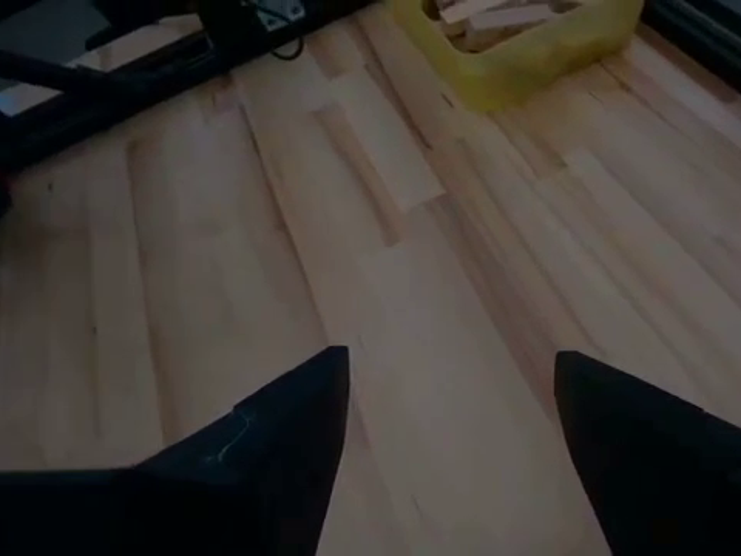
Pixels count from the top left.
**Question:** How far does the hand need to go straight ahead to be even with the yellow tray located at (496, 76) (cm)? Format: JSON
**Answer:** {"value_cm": 36.3}

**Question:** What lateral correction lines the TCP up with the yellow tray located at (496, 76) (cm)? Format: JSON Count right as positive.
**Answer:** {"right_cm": 6.1}

